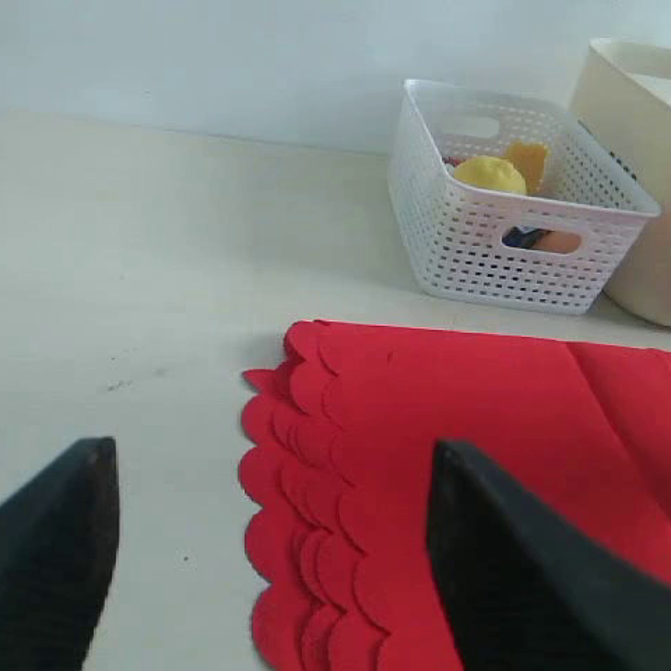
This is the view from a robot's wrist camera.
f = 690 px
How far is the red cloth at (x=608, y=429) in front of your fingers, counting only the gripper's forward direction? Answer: 24.4 cm from the fingertips.
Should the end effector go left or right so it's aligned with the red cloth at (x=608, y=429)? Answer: That's right.
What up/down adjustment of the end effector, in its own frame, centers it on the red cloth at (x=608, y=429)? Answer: Shift 13.3 cm down.
